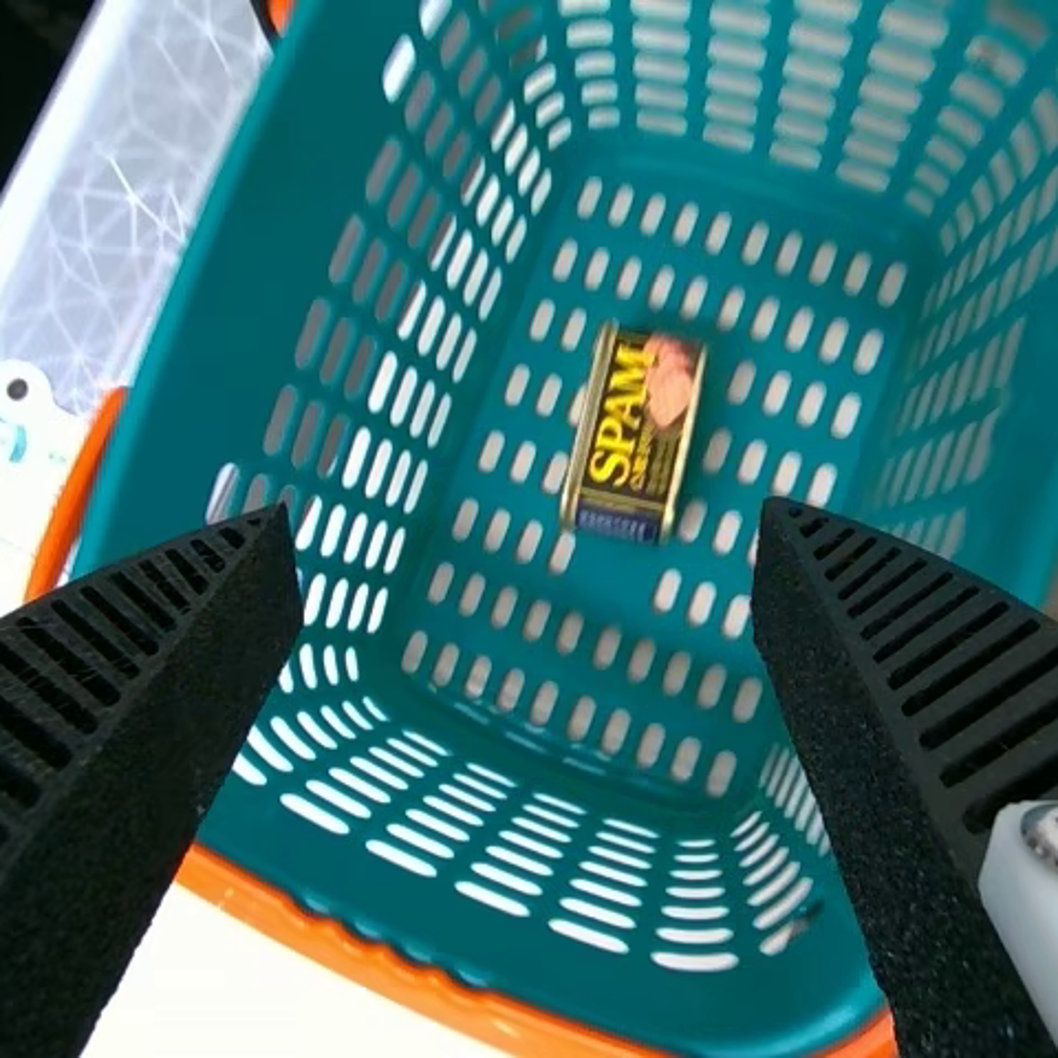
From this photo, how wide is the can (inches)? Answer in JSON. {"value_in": 1.9}
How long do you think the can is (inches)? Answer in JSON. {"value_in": 3.8}
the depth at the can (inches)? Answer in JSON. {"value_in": 15.3}
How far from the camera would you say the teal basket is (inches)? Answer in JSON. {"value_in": 15.9}
